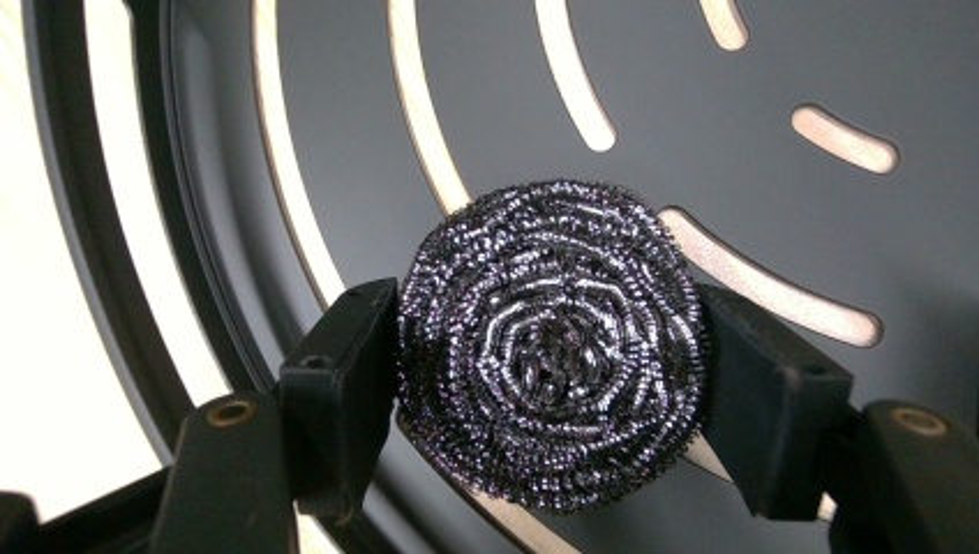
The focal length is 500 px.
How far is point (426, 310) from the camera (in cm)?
7.4
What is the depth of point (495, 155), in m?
0.130
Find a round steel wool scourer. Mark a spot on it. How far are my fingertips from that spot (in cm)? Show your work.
Where the fingertips would meet: at (528, 315), depth ≈ 11.2 cm
Round steel wool scourer: at (552, 370), depth ≈ 6.8 cm
Ahead = object depth - fingertip depth = 6.8 - 11.2 = -4.4 cm
Right of the fingertips ≈ 0.0 cm
Down from the fingertips ≈ 0.4 cm
Total distance = √(ahead² + right² + down²) = √((-4.4)² + 0.0² + 0.4²) = 4.4 cm
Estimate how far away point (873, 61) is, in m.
0.118
